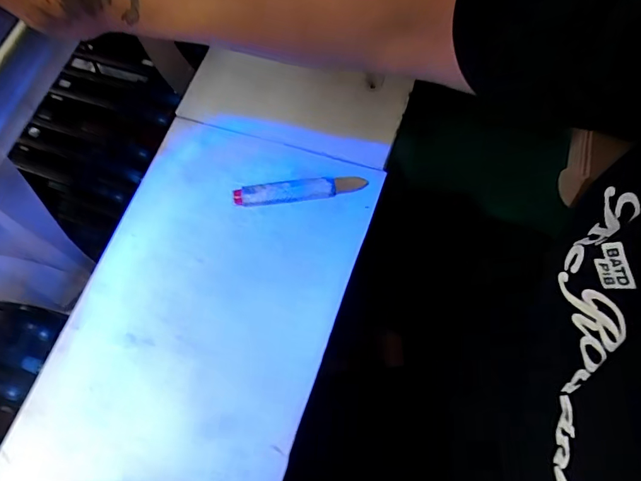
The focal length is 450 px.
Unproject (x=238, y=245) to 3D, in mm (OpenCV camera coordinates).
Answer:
(-100, 6, 537)

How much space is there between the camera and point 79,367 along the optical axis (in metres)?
0.485

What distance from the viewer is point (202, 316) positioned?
50.7 centimetres

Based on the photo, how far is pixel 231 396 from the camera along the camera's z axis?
0.479 metres

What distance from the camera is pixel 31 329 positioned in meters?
0.546

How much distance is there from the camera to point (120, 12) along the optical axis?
35.1 cm

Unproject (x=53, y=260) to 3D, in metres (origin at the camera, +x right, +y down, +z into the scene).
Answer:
(-0.304, 0.023, 0.484)

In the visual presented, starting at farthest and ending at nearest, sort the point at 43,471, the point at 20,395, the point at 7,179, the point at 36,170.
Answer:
1. the point at 36,170
2. the point at 20,395
3. the point at 43,471
4. the point at 7,179

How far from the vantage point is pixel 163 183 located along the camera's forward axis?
57.7 centimetres

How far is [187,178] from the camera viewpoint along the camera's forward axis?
1.878 ft

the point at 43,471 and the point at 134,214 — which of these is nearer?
the point at 43,471

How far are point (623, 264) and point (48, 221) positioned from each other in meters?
0.494

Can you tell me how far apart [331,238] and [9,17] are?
378 mm

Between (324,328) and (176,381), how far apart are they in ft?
0.573

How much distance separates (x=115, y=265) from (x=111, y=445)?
20.0cm

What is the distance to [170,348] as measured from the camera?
493 millimetres

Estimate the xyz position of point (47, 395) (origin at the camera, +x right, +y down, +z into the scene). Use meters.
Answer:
(-0.306, 0.174, 0.477)

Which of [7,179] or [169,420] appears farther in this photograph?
[169,420]

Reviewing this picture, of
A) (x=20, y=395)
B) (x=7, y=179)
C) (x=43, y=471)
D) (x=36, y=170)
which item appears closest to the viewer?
(x=7, y=179)

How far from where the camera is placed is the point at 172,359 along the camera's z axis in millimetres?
489

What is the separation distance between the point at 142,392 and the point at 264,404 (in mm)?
135

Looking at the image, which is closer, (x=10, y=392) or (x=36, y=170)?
(x=10, y=392)

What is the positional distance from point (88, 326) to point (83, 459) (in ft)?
0.463
